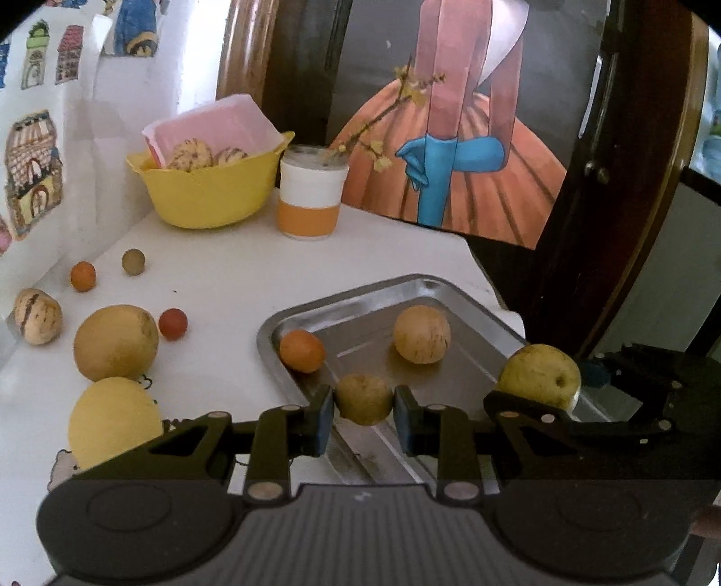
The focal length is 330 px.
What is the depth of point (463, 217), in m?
0.773
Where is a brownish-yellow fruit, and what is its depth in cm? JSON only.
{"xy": [116, 342], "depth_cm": 16.2}
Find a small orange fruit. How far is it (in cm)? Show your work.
Pixel: (302, 350)
Edges: (278, 345), (325, 358)
Size in pixels = √((325 - 278)² + (358 - 345)²) = 49 px
Real size ≈ 3.4 cm
Depth = focal length · real size / size in pixels = 330 · 3.4 / 49 = 22.9 cm
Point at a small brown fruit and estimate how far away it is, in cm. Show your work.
Pixel: (364, 398)
Edges: (361, 425), (364, 374)
Size in pixels = √((364 - 361)² + (425 - 374)²) = 51 px
Real size ≈ 2.1 cm
Depth = focal length · real size / size in pixels = 330 · 2.1 / 51 = 13.6 cm
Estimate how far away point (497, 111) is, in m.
0.608
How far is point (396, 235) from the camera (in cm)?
46.8
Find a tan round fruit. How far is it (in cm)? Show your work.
Pixel: (421, 333)
Edges: (422, 304), (422, 364)
Size in pixels = 364 - 304 = 60 px
Real size ≈ 4.7 cm
Depth = focal length · real size / size in pixels = 330 · 4.7 / 60 = 25.9 cm
